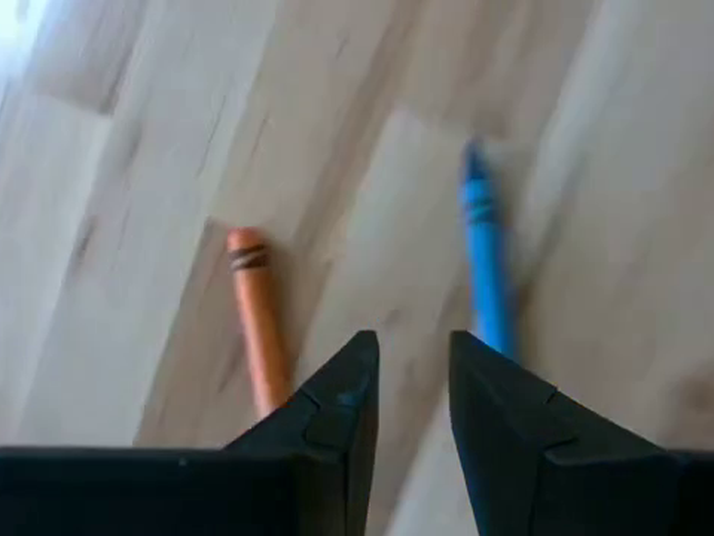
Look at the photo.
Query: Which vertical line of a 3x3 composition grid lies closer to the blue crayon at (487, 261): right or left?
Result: right
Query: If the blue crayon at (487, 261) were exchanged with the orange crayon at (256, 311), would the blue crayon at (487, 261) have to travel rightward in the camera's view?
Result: no
